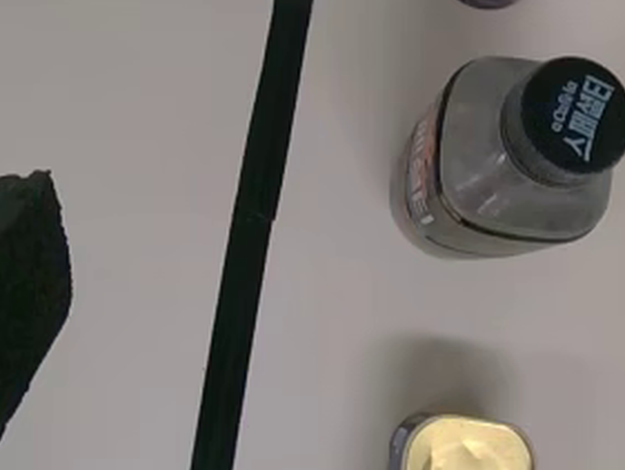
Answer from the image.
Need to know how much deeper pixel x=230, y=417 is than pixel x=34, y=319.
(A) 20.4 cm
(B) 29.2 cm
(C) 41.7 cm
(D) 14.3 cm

B

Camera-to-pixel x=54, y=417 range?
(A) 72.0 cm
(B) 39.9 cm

B

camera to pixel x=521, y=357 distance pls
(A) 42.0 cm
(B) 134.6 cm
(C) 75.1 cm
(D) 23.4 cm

A

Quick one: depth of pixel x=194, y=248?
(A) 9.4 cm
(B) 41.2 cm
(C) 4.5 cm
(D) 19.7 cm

B

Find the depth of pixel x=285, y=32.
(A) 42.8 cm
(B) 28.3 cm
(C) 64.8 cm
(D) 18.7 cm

A

